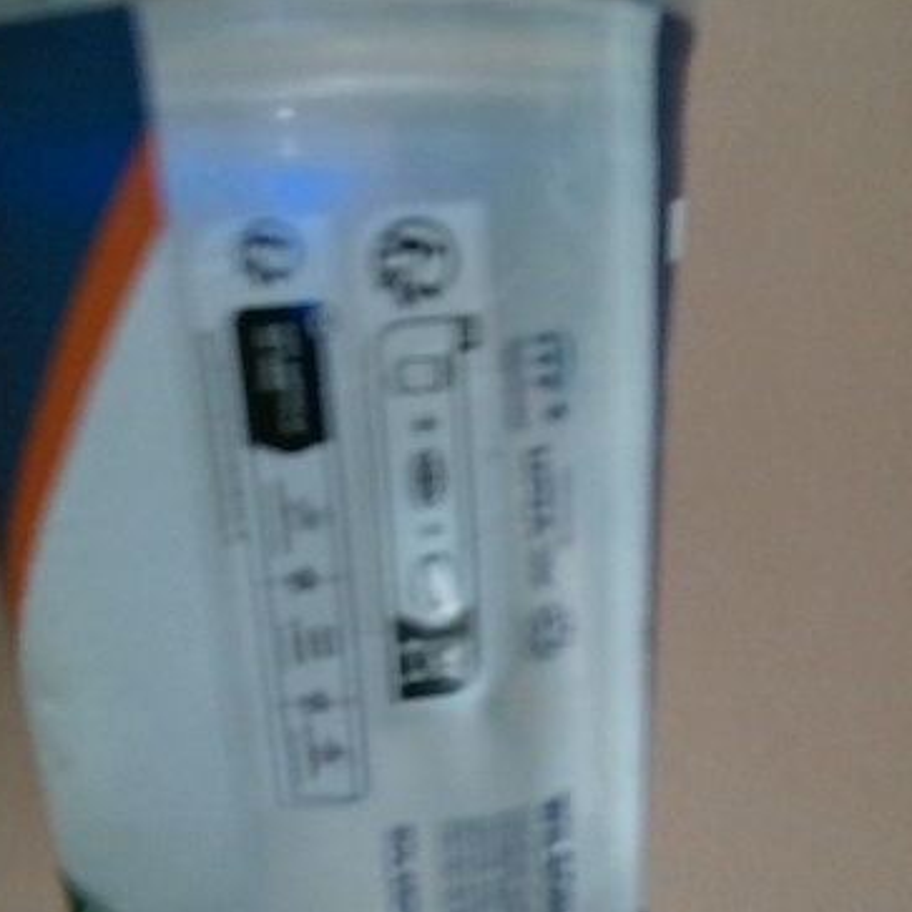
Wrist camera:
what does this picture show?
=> it's a blurry close-up of a whitish package with blue and orange parts and small recycling-style symbols printed on it.
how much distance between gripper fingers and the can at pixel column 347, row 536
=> 0.104 m.
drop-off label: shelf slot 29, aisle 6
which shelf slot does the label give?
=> slot 29
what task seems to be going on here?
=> it's hard to tell, but the camera may be getting close to the package to inspect it or pick it up.
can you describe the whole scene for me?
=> a blurry close-up shows a whitish package or container turned sideways, with dark blue and orange areas on its left side. small printed symbols, a black label and some unreadable text run down its front. the background on the right is a plain pinkish-brown surface.
